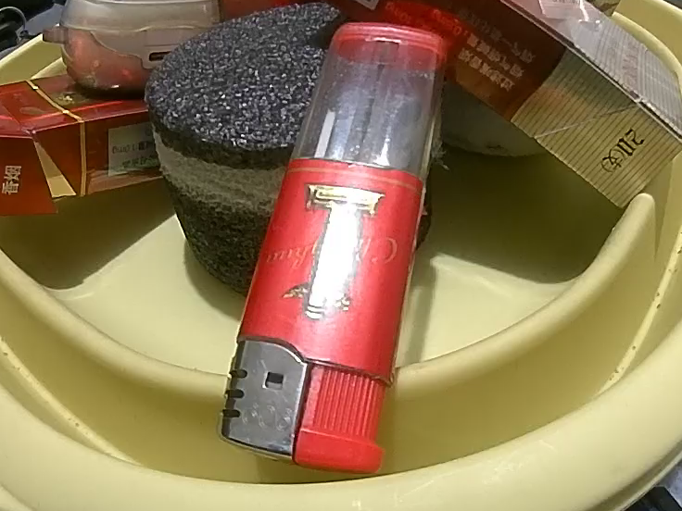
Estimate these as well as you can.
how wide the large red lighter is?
About 2.0 centimetres.
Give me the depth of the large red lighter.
About 6.9 centimetres.
